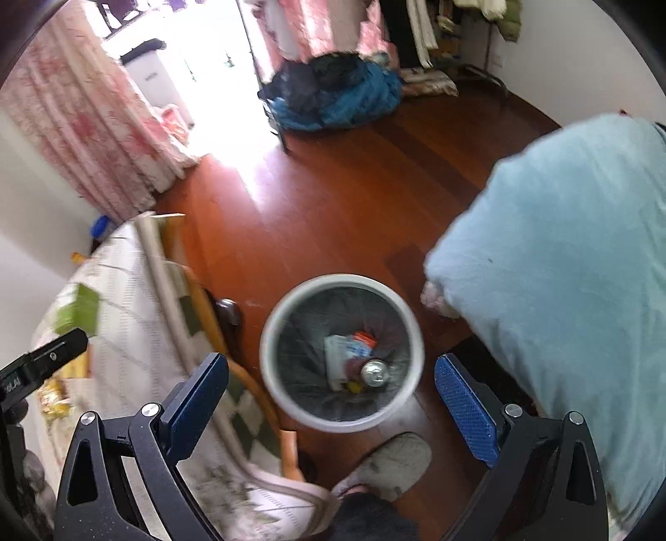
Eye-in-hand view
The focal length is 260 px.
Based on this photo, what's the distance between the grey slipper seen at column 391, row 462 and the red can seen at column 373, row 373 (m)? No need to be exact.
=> About 0.22 m
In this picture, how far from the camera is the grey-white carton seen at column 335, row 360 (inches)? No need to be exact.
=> About 23 in
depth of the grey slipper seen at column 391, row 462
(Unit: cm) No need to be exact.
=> About 45 cm
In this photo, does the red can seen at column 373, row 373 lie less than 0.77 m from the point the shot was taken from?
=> Yes
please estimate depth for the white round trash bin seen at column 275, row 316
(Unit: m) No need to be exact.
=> About 0.41 m
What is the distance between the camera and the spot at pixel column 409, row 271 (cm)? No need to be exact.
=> About 71 cm
